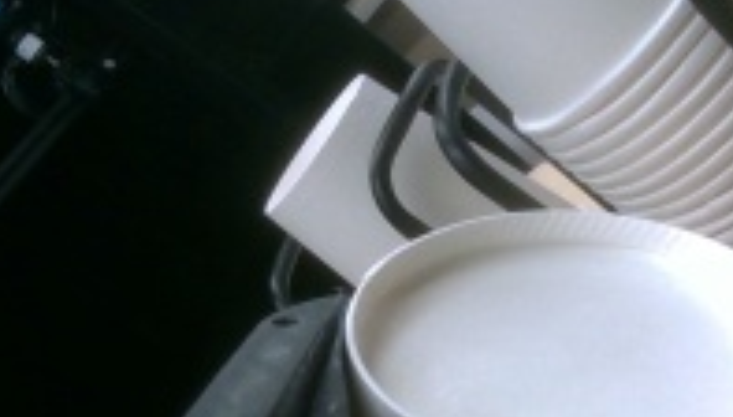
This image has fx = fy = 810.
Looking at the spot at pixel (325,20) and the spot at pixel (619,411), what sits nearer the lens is the spot at pixel (619,411).
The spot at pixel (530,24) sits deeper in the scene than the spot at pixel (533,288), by seven centimetres.
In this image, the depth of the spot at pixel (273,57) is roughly one hundred fifty-one centimetres.
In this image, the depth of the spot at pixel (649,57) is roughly sixteen centimetres.
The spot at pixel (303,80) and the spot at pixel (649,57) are one hundred thirty-nine centimetres apart.
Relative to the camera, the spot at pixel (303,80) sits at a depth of one hundred fifty-three centimetres.
